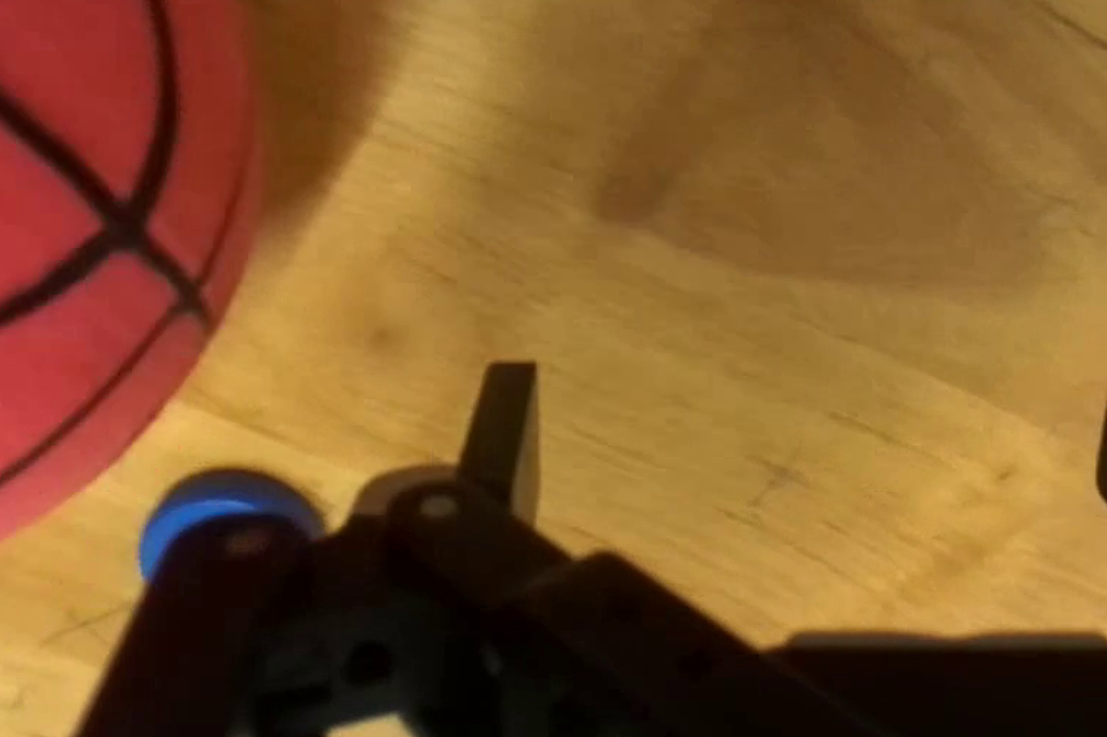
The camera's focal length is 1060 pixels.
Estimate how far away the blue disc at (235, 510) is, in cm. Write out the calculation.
Actual span ≈ 3.3 cm
Edges: (143, 533), (301, 495)
Span in pixels = sqrt((301 - 143)^2 + (533 - 495)^2) = 163 px
Distance = focal length * actual span / span in pixels = 1060 * 3.3 / 163 = 21.5 cm
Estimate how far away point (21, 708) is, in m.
0.253
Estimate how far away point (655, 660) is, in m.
0.085
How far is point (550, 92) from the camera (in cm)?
20.0
